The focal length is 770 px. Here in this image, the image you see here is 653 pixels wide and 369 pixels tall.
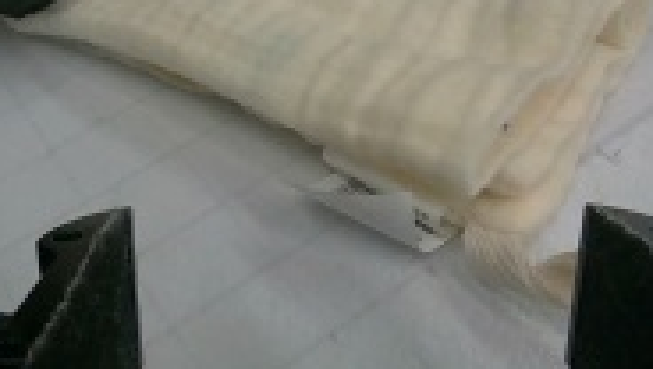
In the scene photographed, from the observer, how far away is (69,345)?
0.07 metres

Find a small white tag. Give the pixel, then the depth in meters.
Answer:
(385, 211), 0.154 meters

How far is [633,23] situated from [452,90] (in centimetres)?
5.3

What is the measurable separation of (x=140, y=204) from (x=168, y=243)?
0.01 meters

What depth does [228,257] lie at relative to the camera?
0.16 metres

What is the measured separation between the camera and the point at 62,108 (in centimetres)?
18.8

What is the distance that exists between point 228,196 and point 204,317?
3.0cm

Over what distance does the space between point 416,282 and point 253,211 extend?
3.8 cm

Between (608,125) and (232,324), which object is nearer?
(232,324)

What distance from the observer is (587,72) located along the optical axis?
6.82 inches

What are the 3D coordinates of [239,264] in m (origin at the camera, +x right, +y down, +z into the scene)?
(-0.018, 0.017, 0.157)

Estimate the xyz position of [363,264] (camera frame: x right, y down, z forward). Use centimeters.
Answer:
(0.7, 1.6, 15.5)

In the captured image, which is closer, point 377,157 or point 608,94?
point 377,157

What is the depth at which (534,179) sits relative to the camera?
15.6cm

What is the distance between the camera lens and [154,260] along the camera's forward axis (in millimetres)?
158

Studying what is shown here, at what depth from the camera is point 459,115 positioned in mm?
152

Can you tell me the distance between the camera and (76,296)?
79 millimetres
